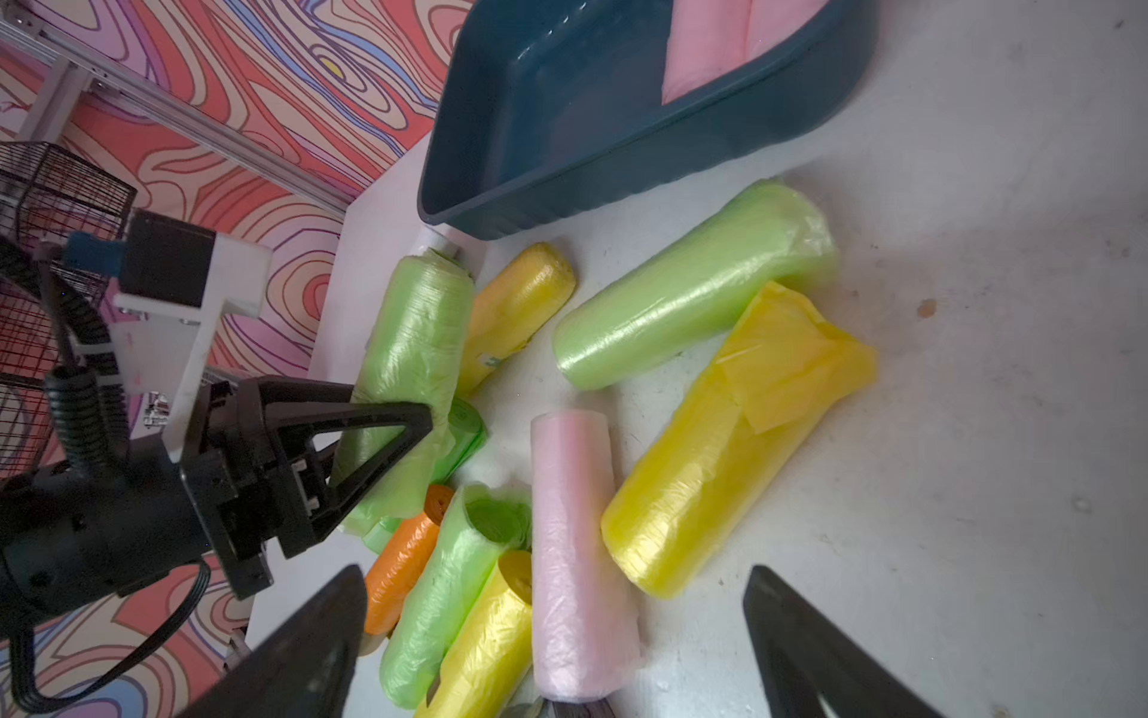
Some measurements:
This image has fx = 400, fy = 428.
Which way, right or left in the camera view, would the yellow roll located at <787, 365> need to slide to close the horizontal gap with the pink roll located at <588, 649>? Left.
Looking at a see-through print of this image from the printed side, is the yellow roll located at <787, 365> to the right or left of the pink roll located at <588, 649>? Right.
